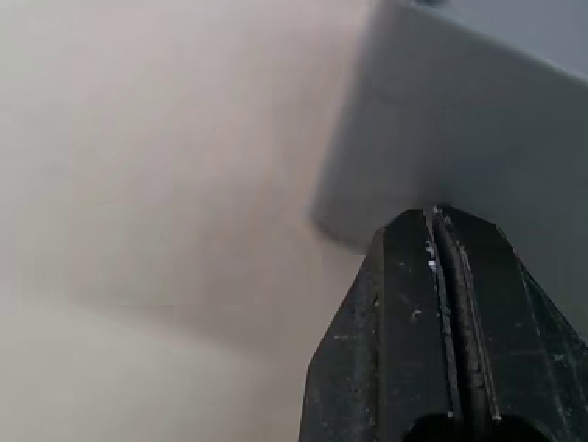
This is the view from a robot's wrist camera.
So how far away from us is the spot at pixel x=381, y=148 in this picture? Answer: Seen from the camera, the spot at pixel x=381, y=148 lies at a depth of 0.091 m.
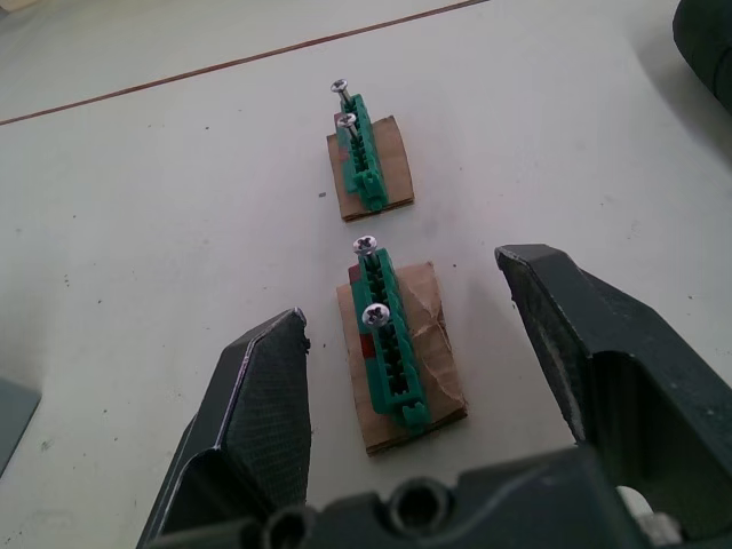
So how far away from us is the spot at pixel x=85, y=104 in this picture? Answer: Seen from the camera, the spot at pixel x=85, y=104 lies at a depth of 0.226 m.
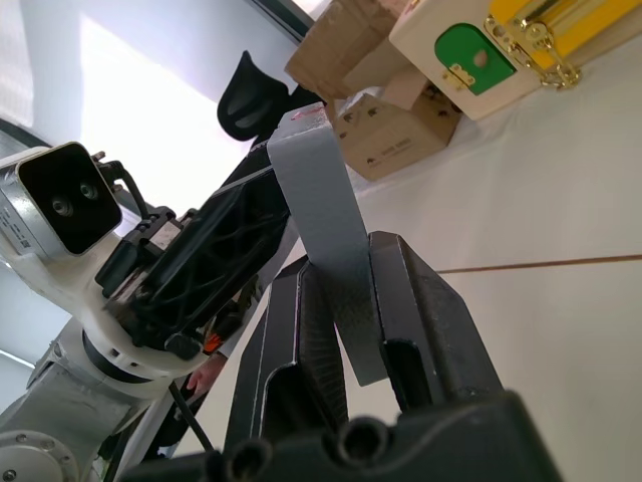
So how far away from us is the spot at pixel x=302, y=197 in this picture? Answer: Seen from the camera, the spot at pixel x=302, y=197 lies at a depth of 0.088 m.
